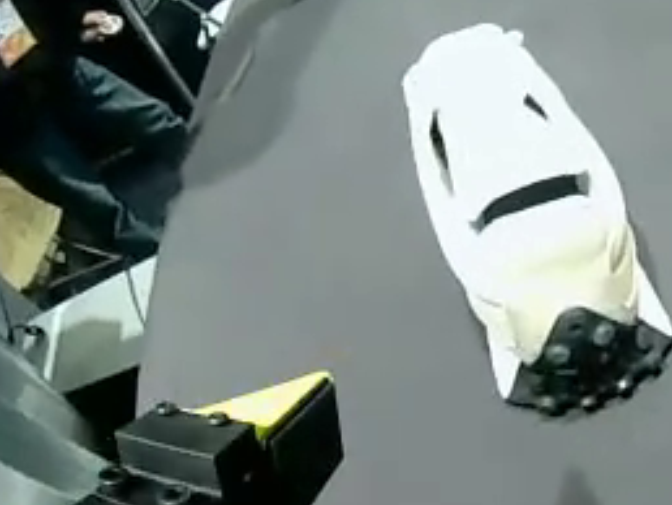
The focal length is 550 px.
Operator: Could you tell me how far apart point 300,321 and point 194,454 really are?
A) 0.297m
B) 1.379m
C) 0.640m
Robot: A)
Operator: How far away does point 300,321 sit from the point where this was shot?
A) 0.170m
B) 0.255m
C) 0.382m
Robot: C)
Operator: Let me know the depth of point 160,488.
A) 0.188m
B) 0.056m
C) 0.125m
D) 0.084m
Robot: D)
Operator: Determine whether point 392,456 is positioned at a distance of less than 0.6m from the camera.
A) Yes
B) No
Robot: A)
Operator: How far do you reckon point 392,456 is from point 160,488?
A) 0.228m
B) 0.330m
Robot: A)
